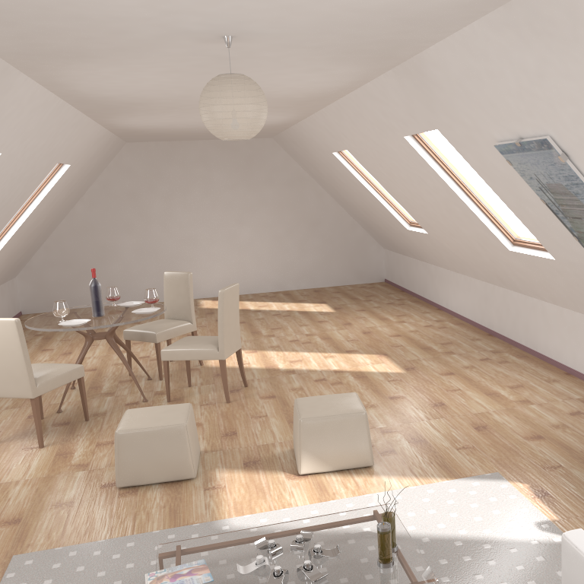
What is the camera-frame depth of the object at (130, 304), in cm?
652.3
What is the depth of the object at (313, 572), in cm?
293.5
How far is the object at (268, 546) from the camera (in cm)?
316.0
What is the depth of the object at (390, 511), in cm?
309.0
